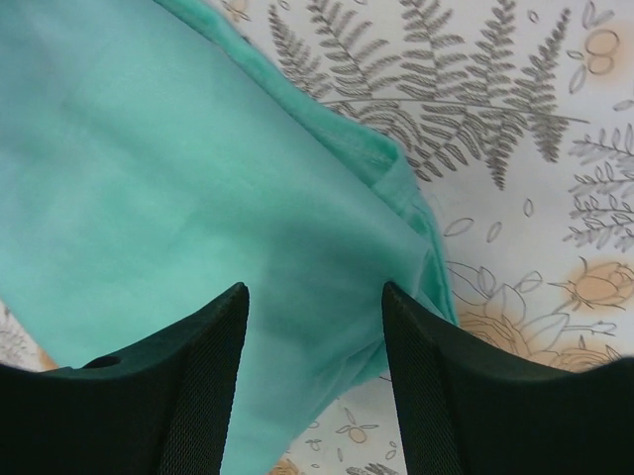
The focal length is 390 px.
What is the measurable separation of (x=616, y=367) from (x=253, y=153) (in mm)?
126

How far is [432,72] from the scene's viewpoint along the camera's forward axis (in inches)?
5.78

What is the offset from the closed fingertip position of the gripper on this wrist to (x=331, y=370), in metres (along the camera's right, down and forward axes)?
(0.007, 0.036, 0.016)

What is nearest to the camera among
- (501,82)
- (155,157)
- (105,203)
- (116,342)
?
(501,82)

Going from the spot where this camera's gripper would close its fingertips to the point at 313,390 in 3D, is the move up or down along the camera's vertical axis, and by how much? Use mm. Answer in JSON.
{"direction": "down", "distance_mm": 46}

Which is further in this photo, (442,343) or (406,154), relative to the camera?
(406,154)

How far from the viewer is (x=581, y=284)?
0.145m

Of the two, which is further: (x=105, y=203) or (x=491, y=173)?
(x=105, y=203)

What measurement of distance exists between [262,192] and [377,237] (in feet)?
0.151

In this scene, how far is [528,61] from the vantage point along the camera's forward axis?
135 millimetres

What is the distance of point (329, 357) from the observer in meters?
0.162

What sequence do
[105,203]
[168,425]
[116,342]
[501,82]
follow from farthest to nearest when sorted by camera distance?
[116,342] > [105,203] > [501,82] > [168,425]

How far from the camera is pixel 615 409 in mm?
37

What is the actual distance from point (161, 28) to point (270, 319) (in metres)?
0.125

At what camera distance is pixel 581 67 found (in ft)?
0.425

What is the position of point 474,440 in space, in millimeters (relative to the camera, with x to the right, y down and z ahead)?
(25, 32, 62)

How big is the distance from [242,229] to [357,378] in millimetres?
85

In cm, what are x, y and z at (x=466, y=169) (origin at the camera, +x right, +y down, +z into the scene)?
(5.8, -2.8, 15.1)

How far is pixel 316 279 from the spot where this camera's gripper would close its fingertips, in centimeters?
0.6

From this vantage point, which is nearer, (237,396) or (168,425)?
(168,425)

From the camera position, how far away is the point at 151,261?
18.7cm

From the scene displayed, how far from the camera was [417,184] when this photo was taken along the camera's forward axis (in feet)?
0.521

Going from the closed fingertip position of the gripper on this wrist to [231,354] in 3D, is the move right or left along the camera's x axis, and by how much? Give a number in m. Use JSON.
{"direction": "left", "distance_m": 0.025}

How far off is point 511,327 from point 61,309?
0.234 metres

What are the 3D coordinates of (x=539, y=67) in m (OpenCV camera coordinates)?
(0.077, -0.061, 0.134)

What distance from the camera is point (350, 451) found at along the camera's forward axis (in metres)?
0.205

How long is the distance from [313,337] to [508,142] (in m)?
0.107
